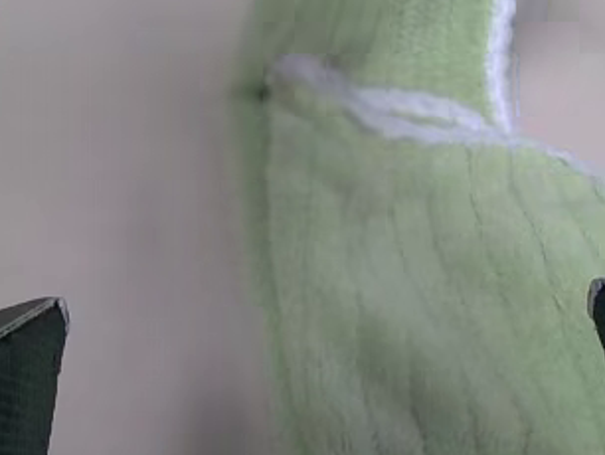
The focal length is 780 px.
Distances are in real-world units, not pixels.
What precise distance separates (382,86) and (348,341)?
96mm

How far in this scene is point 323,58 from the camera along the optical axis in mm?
243

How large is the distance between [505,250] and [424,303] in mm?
28

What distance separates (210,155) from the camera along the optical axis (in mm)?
218

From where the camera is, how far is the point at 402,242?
0.663ft

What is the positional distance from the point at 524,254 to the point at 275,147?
0.242ft

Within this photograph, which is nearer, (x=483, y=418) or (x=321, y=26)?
(x=483, y=418)

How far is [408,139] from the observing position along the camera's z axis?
231 mm

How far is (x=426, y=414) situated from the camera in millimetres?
168

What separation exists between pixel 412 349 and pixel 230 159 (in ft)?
0.250

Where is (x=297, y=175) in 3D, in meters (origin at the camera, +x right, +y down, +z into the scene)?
(-0.002, -0.014, 0.216)

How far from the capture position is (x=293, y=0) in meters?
0.237

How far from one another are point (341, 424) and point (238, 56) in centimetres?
13.2

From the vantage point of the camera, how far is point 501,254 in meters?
0.200

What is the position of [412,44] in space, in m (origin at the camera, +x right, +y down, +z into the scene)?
(0.033, -0.055, 0.241)

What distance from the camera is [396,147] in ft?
0.746

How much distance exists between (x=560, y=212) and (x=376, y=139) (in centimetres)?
5.5

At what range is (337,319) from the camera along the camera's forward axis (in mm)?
184

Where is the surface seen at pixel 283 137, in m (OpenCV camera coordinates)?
(-0.006, -0.026, 0.226)
